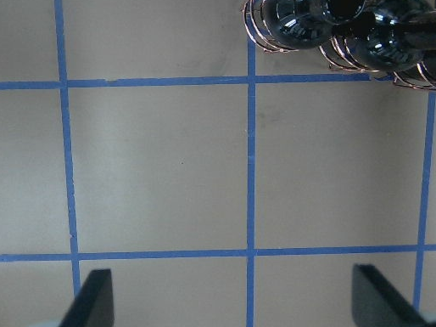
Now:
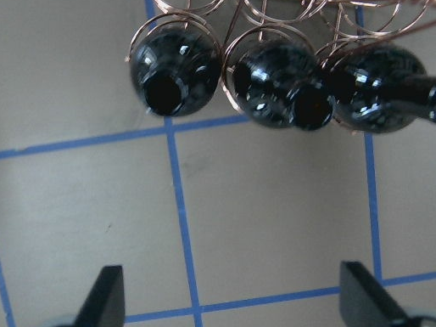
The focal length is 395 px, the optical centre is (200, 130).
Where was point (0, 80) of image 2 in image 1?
[102, 12]
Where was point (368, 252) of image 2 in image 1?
[415, 217]
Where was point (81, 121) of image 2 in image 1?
[172, 61]
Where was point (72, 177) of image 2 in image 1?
[155, 113]
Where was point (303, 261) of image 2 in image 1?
[355, 218]
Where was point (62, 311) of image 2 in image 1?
[124, 239]
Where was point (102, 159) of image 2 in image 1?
[185, 99]
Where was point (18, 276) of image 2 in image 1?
[88, 201]
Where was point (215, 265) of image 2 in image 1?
[273, 212]
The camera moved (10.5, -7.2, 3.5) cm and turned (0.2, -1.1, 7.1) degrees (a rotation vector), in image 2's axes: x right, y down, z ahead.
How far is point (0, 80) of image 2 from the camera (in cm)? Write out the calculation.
Same point in image 1: (102, 12)
Lens distortion: small
With the camera's turn undone = (102, 12) rotated by (-0.2, 1.1, -7.1) degrees = (96, 27)
Disparity in x = 96 − 0 = 96 px
Pixels from centre = 96 − 200 = -104 px
Depth = (focal length × move right − pixels from centre × move ahead) ÷ disparity = (395 × 10.5 − (-104) × 3.5) ÷ 96 = (4147.5 − (-364)) ÷ 96 = 4511.5 ÷ 96 = 47.0 cm
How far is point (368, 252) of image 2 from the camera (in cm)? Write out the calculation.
Same point in image 1: (415, 217)
Lens distortion: small
With the camera's turn undone = (415, 217) rotated by (-0.2, 1.1, -7.1) degrees = (434, 191)
Disparity in x = 434 − 368 = 66 px
Pixels from centre = 434 − 200 = 234 px
Depth = (focal length × move right − pixels from centre × move ahead) ÷ disparity = (395 × 10.5 − 234 × 3.5) ÷ 66 = (4147.5 − 819) ÷ 66 = 3328.5 ÷ 66 = 50.4 cm
